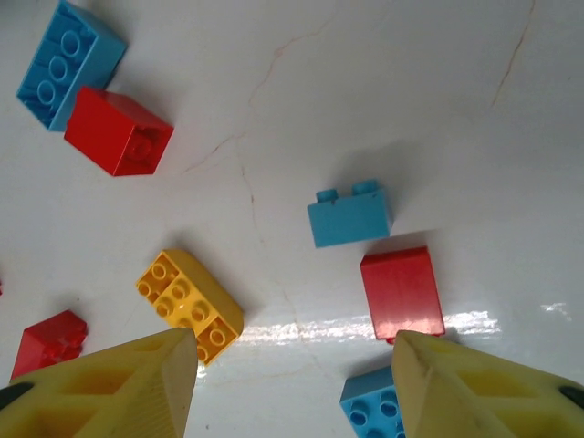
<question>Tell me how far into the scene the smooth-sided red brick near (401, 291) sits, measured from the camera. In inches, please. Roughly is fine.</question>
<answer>around 6 in</answer>
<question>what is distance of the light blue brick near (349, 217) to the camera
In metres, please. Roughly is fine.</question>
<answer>around 0.15 m</answer>
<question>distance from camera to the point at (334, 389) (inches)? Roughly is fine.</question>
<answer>around 8 in</answer>
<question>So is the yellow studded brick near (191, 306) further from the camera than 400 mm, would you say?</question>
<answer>no</answer>
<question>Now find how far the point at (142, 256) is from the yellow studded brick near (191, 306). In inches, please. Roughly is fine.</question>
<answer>around 2 in</answer>
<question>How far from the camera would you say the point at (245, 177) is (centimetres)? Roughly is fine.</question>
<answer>around 19 cm</answer>
